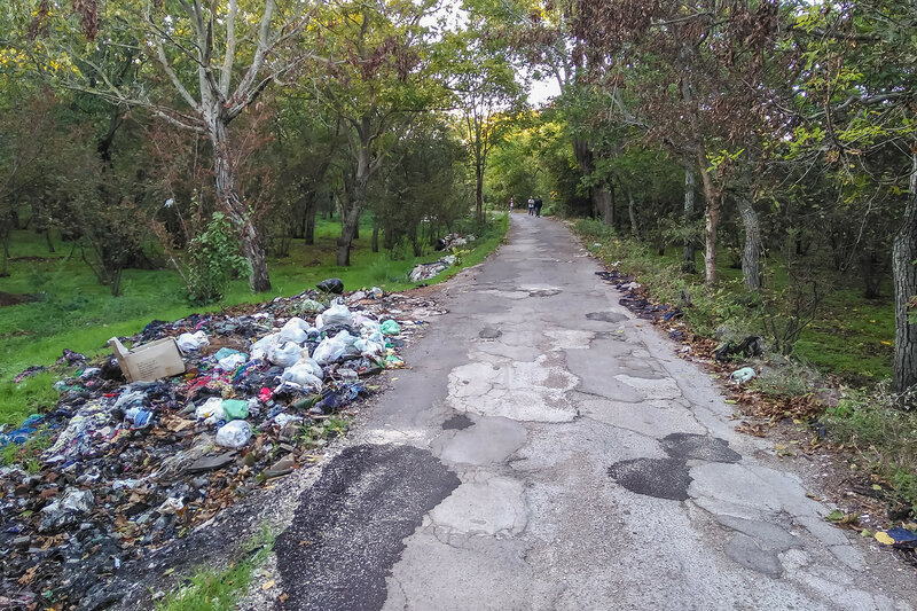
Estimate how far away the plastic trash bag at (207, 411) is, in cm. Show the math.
Endpoints: (194, 412), (224, 412)
Physical size ≈ 28.6 cm
Size in pixels = 224 − 194 = 30 px
Focal length ≈ 540 px
Depth = focal length × physical size / size in pixels = 540 × 28.6 / 30 = 514.8 cm
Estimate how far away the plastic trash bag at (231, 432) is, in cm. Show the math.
Endpoints: (216, 434), (252, 434)
Physical size ≈ 31.4 cm
Size in pixels = 252 − 216 = 36 px
Depth = focal length × physical size / size in pixels = 540 × 31.4 / 36 = 471.0 cm
